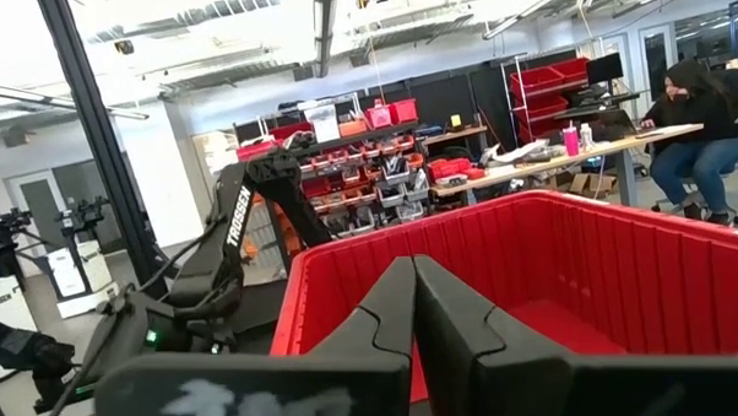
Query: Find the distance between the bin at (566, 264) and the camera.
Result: From where the picture was taken, the bin at (566, 264) is about 0.622 m away.
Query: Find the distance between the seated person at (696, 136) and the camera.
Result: From where the picture was taken, the seated person at (696, 136) is about 2.698 m away.
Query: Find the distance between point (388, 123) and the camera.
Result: From where the picture was taken, point (388, 123) is about 2.435 m away.
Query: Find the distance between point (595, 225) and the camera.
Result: From where the picture was taken, point (595, 225) is about 0.529 m away.
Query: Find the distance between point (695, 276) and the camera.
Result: From where the picture was taken, point (695, 276) is about 0.387 m away.
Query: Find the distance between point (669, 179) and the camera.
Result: From where the picture was taken, point (669, 179) is about 2.904 m away.
